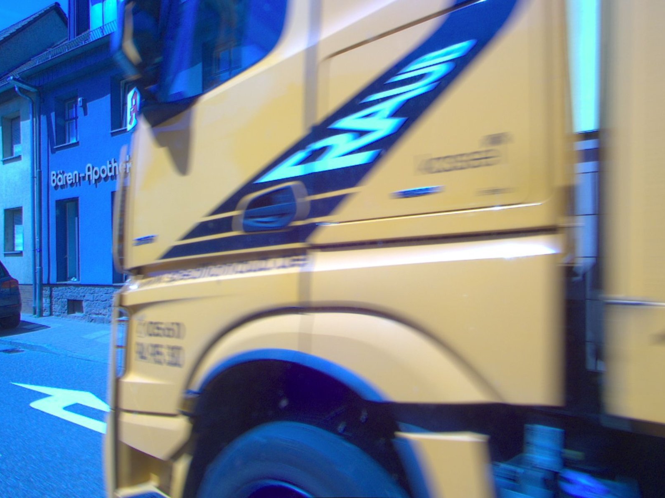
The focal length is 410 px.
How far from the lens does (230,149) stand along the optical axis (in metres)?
1.56

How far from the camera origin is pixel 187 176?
72.4 inches

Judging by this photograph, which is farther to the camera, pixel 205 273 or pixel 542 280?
pixel 205 273

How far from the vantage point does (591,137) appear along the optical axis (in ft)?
4.30

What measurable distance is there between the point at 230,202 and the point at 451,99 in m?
0.93

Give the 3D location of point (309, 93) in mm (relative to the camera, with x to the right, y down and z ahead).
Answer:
(-73, -468, 1285)

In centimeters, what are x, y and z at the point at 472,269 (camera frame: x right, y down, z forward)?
(51, 7, 148)

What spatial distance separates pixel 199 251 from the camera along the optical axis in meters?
1.77

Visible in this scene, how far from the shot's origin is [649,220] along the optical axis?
1197 mm

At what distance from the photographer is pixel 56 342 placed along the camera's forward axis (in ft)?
25.7

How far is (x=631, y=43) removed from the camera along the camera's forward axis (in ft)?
3.25

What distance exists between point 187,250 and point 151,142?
0.60 metres

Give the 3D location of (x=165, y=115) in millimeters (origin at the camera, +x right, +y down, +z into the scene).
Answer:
(-803, -617, 2001)

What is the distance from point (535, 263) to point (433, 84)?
669mm

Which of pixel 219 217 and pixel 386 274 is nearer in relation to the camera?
pixel 386 274

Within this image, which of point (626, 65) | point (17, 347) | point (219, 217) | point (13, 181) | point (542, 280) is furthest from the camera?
point (13, 181)

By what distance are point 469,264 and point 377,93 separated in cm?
66

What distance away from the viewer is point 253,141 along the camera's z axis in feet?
5.46

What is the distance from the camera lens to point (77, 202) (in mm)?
11882

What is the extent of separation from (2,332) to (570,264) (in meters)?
11.2

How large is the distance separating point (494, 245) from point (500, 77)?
1.51 feet

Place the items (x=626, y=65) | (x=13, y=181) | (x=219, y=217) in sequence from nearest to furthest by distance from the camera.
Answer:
1. (x=626, y=65)
2. (x=219, y=217)
3. (x=13, y=181)

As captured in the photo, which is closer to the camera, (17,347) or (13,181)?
(17,347)
